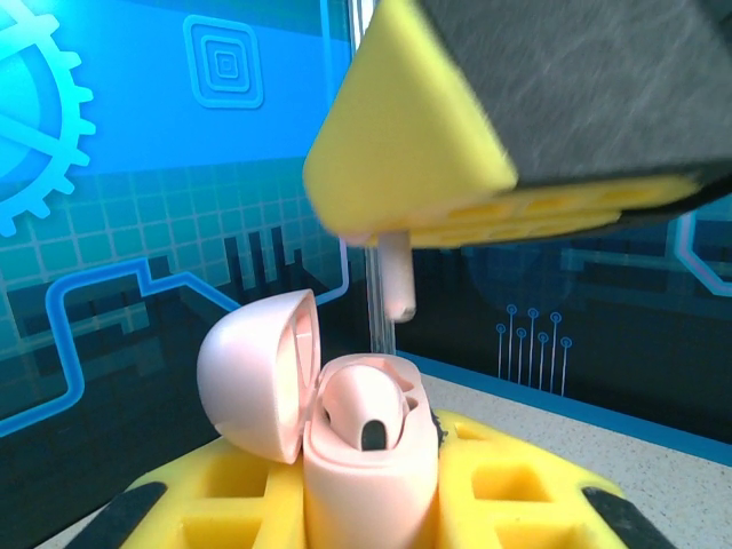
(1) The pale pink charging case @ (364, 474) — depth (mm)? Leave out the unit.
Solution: 58
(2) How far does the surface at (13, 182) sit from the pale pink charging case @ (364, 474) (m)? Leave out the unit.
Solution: 0.551
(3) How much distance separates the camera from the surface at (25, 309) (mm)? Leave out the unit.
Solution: 474
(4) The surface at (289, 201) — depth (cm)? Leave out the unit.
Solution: 73.5
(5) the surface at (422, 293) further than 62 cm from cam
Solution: yes
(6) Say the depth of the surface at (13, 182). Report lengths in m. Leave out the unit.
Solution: 0.454
